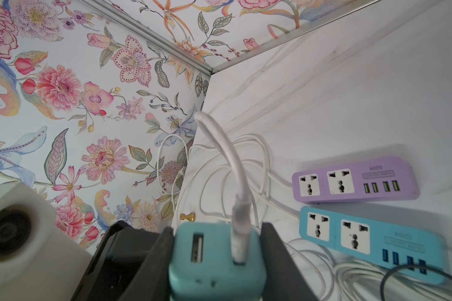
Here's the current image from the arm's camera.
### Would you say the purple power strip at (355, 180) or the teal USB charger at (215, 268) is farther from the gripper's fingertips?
purple power strip

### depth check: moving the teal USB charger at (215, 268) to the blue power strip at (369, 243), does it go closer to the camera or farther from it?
farther

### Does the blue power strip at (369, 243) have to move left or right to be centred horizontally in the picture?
left

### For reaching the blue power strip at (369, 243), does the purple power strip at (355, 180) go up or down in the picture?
down

